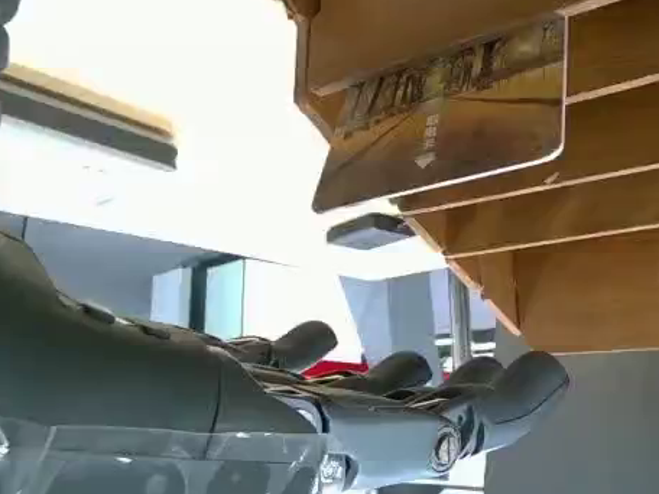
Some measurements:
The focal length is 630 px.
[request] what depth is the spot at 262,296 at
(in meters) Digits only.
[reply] 3.676
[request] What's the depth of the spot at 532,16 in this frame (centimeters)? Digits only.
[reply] 12.3
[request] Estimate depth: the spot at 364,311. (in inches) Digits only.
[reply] 66.1
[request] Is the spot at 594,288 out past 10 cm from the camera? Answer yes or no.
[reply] yes
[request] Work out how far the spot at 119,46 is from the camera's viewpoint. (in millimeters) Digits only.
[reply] 289
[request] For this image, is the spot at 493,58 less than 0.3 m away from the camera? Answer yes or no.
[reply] yes
